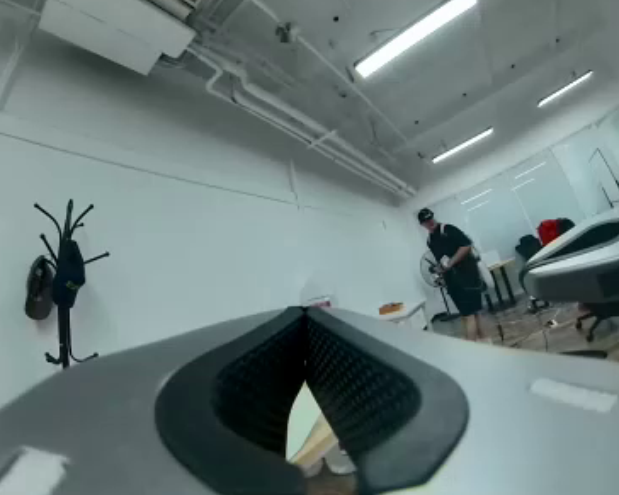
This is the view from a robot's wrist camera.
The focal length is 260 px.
### How far does the spot at pixel <181, 250> lie from the point of view of this shot?
approximately 5.1ft

### hey which is further back, the spot at pixel <432, 106> or the spot at pixel <274, 55>
the spot at pixel <432, 106>

### Does the camera see the spot at pixel <528, 73> from a shorter distance than the spot at pixel <283, 206>?
nope

### How far off is the spot at pixel <210, 114> from whoever took this picture?
approximately 6.7ft

